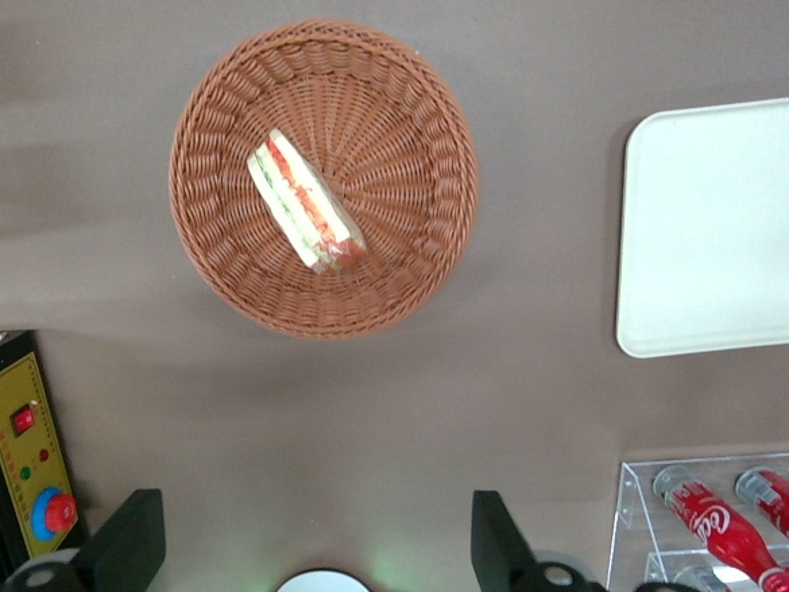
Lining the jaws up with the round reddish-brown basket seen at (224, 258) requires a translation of 127 millimeters to the left and 63 millimeters up.
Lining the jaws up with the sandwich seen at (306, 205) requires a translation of 34 millimeters to the left and 111 millimeters up.
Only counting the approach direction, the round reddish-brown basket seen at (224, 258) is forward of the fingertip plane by 394 millimeters.
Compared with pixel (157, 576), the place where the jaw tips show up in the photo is higher.
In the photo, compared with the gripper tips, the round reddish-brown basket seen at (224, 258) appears higher.
